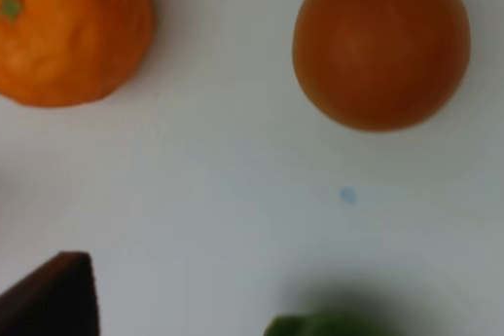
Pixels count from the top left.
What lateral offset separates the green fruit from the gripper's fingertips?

right: 0.2in

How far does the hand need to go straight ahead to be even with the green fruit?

approximately 3.0in

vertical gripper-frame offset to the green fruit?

down: 3.2in

